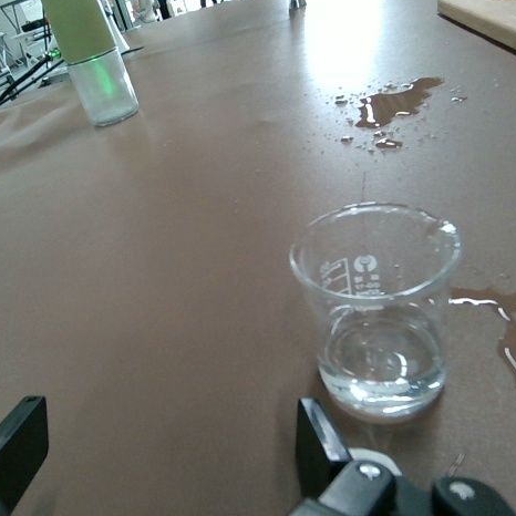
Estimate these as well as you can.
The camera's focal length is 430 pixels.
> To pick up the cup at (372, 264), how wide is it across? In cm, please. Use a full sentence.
The cup at (372, 264) has a width of 5.4 cm.
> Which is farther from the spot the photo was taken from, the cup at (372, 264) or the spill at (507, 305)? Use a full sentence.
Checking the cup at (372, 264) against the spill at (507, 305), the farther from the camera turns out to be the cup.
